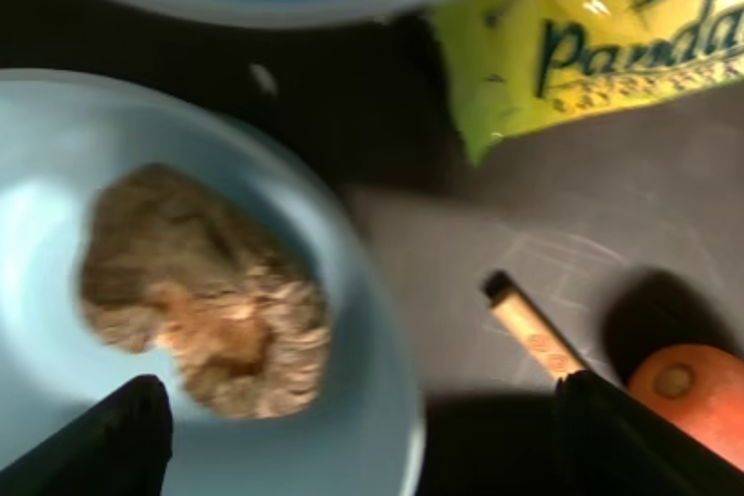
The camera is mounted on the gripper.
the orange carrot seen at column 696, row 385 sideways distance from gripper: right: 0.069 metres
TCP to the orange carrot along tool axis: 0.019 metres
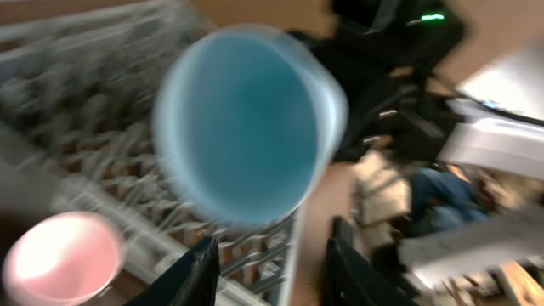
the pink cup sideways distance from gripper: left: 0.174 metres
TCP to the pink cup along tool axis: 0.095 metres
